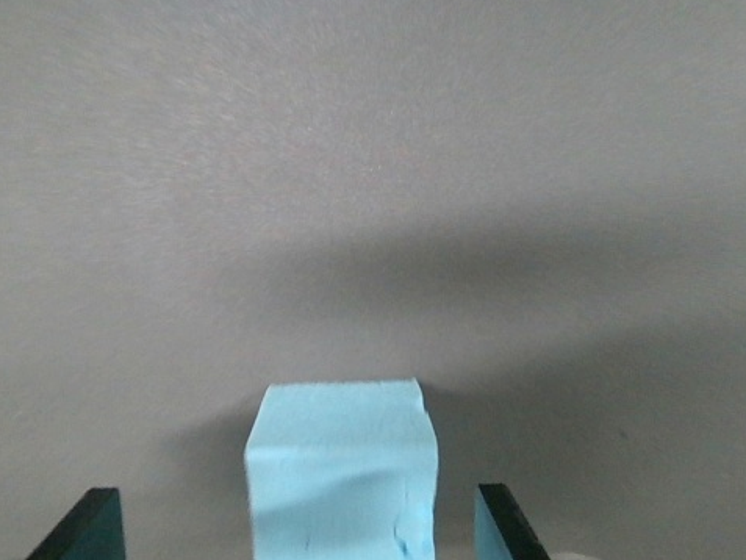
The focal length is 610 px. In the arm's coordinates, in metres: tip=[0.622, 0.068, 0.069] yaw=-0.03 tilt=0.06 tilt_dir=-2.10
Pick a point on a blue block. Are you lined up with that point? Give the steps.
Blue block: pixel (340, 454)
Where the gripper would land: (305, 501)
Error right in the image ≈ 0.010 m
Error up in the image ≈ 0.014 m
Image right, in the arm's axes = (cos(yaw), sin(yaw)) = (cos(-0.03), sin(-0.03)) = (1.000, -0.030)
Image up, in the arm's axes = (-sin(yaw), cos(yaw)) = (0.030, 1.000)
Move = error right × image right + error up × image up = 0.010 × (1.000, -0.030) + 0.014 × (0.030, 1.000) = (0.010, 0.014) m
Target = tip + move = (0.622, 0.068) + (0.010, 0.014) = (0.632, 0.082) m
Distance to move = √(0.010² + 0.014²) = 0.017 m
Lined up (within 0.02 m)? 0.017 < 0.02, so yes
